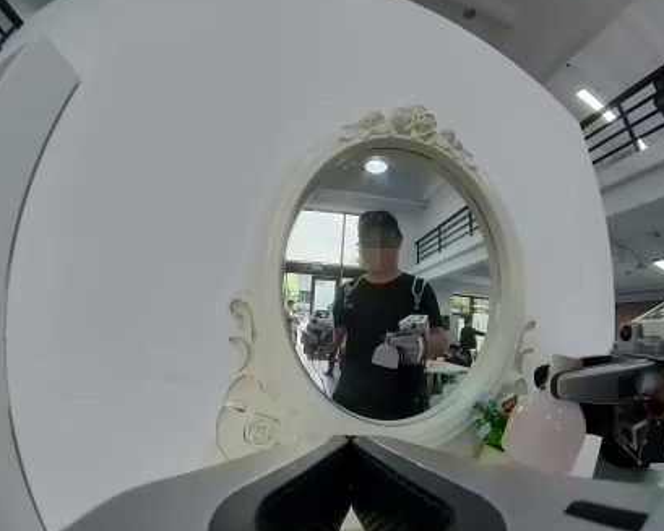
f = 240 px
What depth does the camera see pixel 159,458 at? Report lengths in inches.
The camera is 13 inches from pixel 159,458.

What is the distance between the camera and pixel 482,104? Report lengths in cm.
Roughly 55 centimeters.

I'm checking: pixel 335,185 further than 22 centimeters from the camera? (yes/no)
yes

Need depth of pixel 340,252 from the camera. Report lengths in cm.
That's 46 centimeters.

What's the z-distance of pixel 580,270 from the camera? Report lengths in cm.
49 centimeters, roughly.

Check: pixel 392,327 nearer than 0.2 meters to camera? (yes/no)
no

